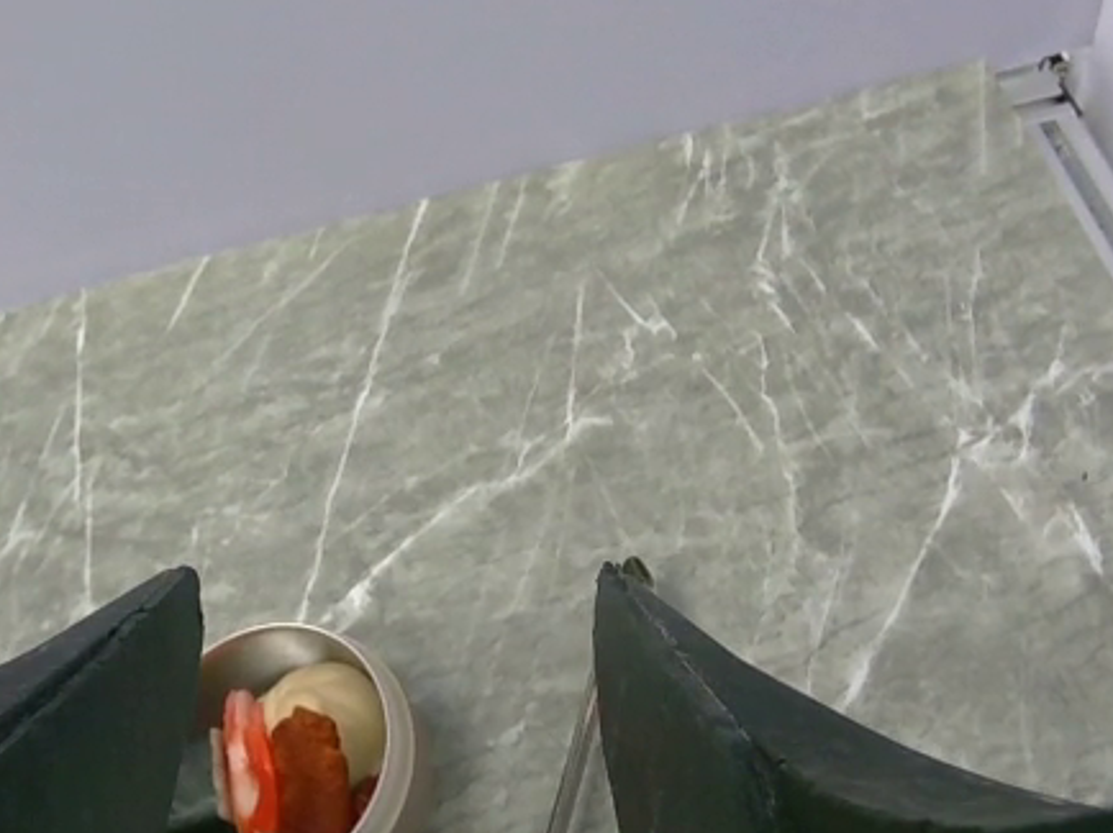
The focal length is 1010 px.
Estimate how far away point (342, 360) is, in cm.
57.3
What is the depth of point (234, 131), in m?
0.59
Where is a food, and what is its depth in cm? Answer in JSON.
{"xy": [296, 747], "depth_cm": 38.6}
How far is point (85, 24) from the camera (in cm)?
53.9
